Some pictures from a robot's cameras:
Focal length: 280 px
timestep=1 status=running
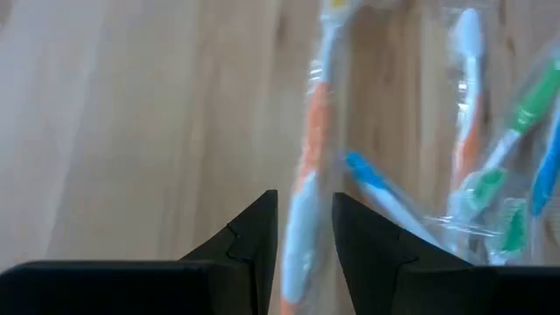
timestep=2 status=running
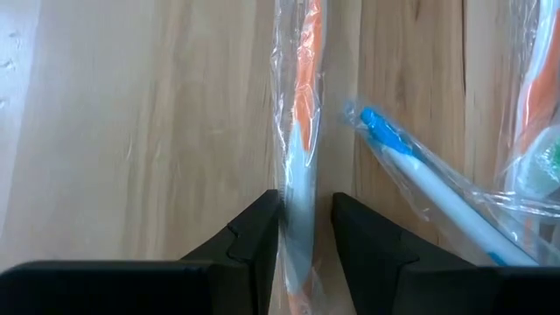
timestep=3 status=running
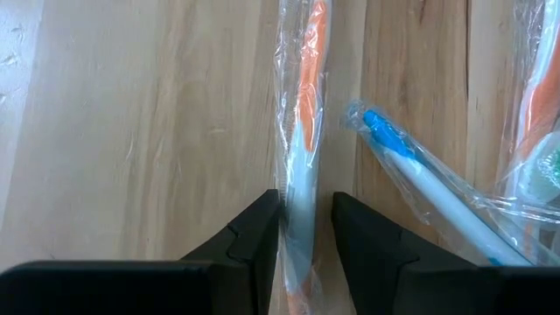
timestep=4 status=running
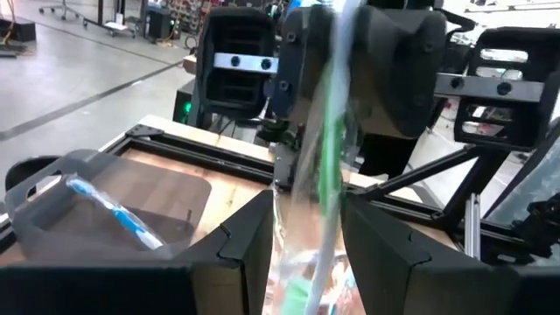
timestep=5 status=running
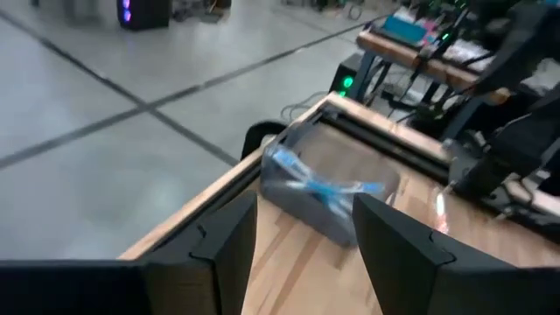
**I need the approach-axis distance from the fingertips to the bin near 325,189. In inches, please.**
Roughly 12.1 inches.

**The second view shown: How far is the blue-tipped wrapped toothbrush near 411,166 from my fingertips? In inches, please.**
Around 1.6 inches to the blue-tipped wrapped toothbrush near 411,166.

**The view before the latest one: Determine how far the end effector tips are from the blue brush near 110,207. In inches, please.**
That's about 14.3 inches.

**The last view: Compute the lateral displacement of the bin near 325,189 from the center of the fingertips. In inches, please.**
Estimate: 2.3 inches right.

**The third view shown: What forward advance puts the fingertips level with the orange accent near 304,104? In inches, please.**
That'd be 0.3 inches.

